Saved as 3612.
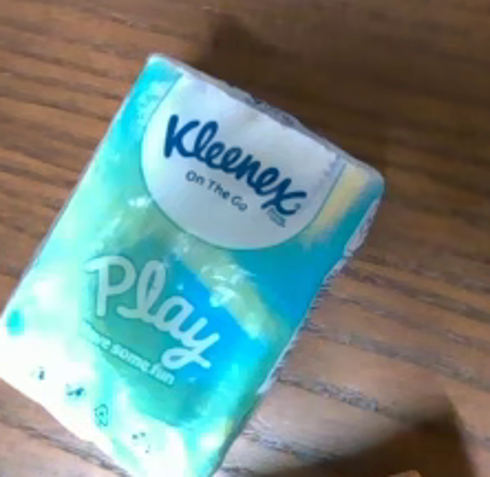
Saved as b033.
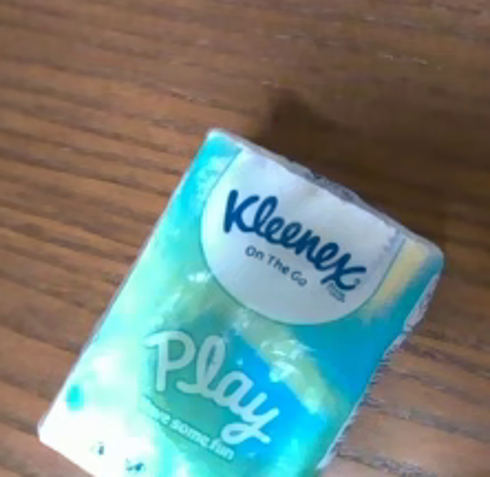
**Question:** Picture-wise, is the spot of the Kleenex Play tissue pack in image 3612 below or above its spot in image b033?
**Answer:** above

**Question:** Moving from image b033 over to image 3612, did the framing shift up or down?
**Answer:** down

